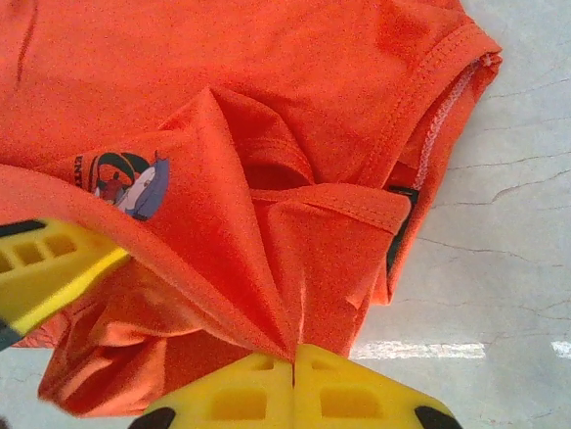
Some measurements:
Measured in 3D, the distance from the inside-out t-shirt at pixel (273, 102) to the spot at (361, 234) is 8 cm.
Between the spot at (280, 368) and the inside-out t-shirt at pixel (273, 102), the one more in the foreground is the spot at (280, 368).
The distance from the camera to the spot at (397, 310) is 18 cm.
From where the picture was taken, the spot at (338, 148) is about 17 cm away.
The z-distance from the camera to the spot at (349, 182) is 17 cm.
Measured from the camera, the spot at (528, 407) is 17 cm away.
